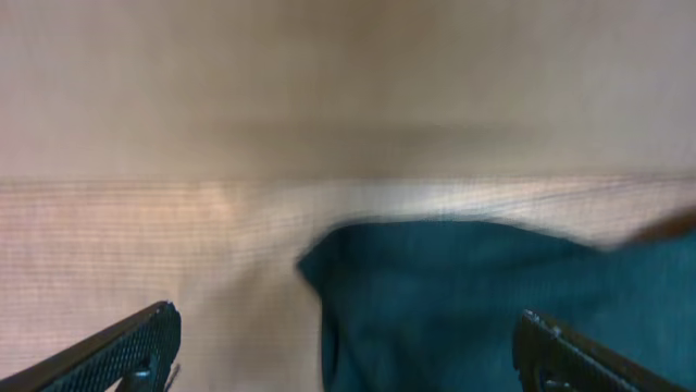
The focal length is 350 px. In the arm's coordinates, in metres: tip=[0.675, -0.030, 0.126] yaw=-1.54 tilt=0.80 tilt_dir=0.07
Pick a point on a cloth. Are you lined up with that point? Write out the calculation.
Cloth: pixel (426, 286)
Where the gripper would land if lowered straight down: (355, 322)
Error right in the image ≈ 0.043 m
Error up in the image ≈ 0.021 m
Image right, in the arm's axes = (cos(yaw), sin(yaw)) = (cos(-1.54), sin(-1.54)) = (0.031, -1.000)
Image up, in the arm's axes = (-sin(yaw), cos(yaw)) = (1.000, 0.031)
Move = error right · image right + error up · image up = 0.043 · (0.031, -1.000) + 0.021 · (1.000, 0.031) = (0.022, -0.042) m
Goal = tip + move = (0.675, -0.030) + (0.022, -0.042) = (0.697, -0.072) m
Distance to move = √(0.022² + (-0.042)²) = 0.047 m
Lined up (within 0.02 m)? 0.047 ≥ 0.02, so no
